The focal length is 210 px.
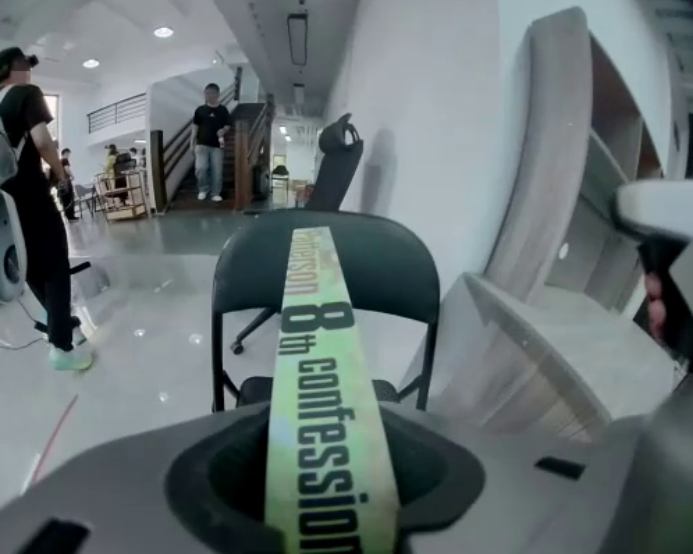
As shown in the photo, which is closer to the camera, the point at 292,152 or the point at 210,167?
the point at 210,167

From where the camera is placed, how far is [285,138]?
4.38 meters

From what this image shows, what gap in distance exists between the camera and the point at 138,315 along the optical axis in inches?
39.62

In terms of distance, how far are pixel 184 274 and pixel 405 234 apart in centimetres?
161.1

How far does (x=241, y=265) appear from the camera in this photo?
1.098 ft

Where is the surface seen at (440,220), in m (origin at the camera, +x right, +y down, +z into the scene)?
(0.227, -0.138, 0.490)

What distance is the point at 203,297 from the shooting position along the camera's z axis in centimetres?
130.8

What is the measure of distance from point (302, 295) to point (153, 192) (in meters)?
3.70

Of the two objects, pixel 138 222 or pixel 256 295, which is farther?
pixel 138 222

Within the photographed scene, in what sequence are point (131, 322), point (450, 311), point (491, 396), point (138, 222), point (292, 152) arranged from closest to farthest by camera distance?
point (491, 396) → point (450, 311) → point (131, 322) → point (138, 222) → point (292, 152)

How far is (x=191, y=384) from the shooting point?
0.73 metres

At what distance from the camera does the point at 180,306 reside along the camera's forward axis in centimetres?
117.2

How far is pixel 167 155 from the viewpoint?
2.38m

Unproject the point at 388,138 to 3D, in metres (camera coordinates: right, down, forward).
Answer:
(0.183, -0.573, 0.801)

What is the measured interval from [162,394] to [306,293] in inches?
42.50

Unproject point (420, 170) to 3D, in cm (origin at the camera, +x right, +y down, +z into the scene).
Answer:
(21.6, -30.7, 57.1)

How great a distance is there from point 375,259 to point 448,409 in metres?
0.39

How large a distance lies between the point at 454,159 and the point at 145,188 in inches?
146.94

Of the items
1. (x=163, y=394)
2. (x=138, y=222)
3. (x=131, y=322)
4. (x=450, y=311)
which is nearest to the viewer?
(x=450, y=311)

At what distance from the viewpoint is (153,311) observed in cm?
107.5

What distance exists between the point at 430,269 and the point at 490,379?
24.1cm

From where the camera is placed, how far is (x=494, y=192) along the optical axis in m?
0.36

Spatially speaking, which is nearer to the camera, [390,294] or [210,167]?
[390,294]
